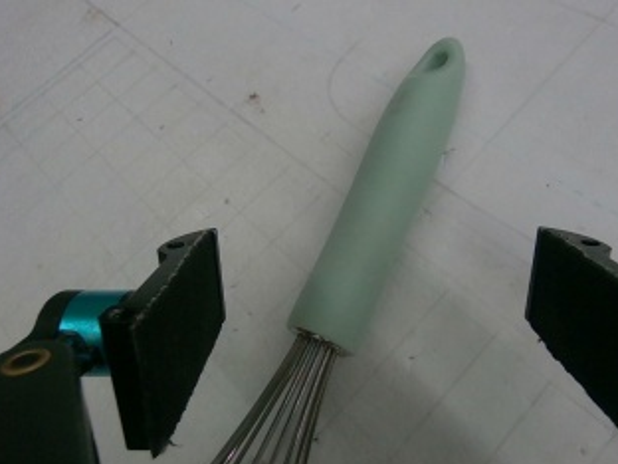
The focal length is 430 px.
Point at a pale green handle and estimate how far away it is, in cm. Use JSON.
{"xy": [341, 292], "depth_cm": 12.2}
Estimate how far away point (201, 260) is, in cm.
9.2
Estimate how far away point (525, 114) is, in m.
0.163
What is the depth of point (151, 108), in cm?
20.2
